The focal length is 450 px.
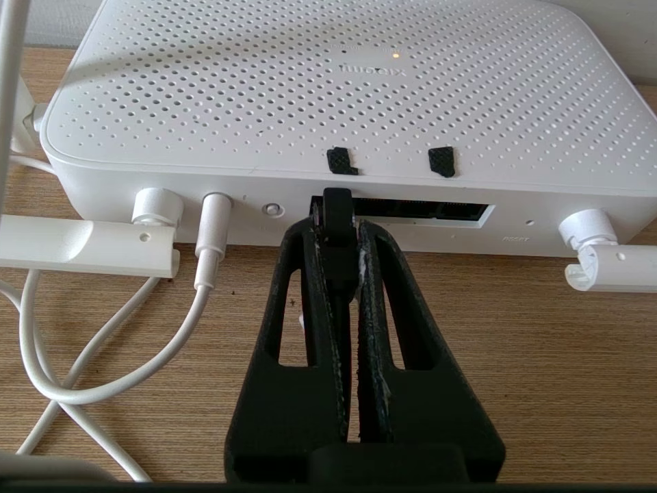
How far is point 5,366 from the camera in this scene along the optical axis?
114 millimetres

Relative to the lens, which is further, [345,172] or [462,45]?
[462,45]

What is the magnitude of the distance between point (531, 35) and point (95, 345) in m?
0.193

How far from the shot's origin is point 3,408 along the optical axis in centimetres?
10.8

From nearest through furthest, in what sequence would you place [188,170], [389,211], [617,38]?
[188,170], [389,211], [617,38]

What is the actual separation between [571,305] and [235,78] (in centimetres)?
13.1

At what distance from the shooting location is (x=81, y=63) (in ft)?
0.460

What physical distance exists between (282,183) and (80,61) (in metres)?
0.083

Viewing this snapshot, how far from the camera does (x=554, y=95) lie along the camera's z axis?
6.25 inches

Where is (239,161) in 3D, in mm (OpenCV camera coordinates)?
(-25, -24, 124)

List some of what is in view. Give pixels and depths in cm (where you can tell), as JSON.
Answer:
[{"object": "ethernet cable", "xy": [338, 201]}, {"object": "white cord", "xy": [212, 233]}, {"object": "white router", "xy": [366, 90], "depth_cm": 14.8}]

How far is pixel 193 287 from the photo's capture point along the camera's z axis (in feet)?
0.451

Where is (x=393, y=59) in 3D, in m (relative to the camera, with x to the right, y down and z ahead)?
(0.023, -0.066, 0.160)

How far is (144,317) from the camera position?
129 mm

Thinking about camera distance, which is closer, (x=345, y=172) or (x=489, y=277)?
(x=345, y=172)

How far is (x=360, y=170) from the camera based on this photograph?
12.7 cm

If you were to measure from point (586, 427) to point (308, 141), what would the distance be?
11.0 centimetres

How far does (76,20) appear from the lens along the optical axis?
0.193m
